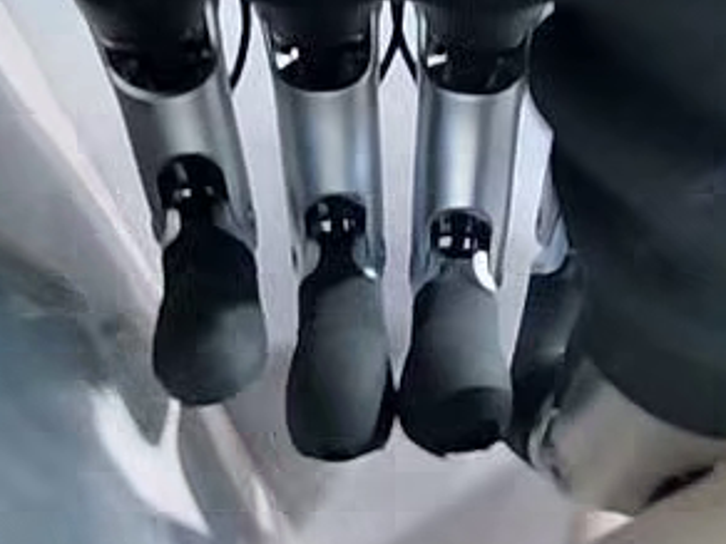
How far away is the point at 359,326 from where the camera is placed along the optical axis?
14.1cm

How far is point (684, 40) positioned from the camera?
0.161 ft

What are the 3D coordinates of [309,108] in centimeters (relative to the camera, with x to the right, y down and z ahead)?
(-0.8, -2.5, 12.5)

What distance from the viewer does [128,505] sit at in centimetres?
10.6

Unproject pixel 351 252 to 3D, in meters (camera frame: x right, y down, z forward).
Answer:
(-0.002, -0.003, 0.148)

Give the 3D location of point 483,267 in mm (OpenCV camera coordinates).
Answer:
(22, -1, 140)

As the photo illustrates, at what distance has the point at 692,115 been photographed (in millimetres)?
53

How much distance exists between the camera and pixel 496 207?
0.133 metres

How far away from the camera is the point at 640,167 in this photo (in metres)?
0.057

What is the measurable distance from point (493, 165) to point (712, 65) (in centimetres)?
7.9

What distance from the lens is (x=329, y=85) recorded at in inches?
4.82

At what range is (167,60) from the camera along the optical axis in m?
0.117

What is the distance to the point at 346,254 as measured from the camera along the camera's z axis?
148mm

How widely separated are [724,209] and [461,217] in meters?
0.079
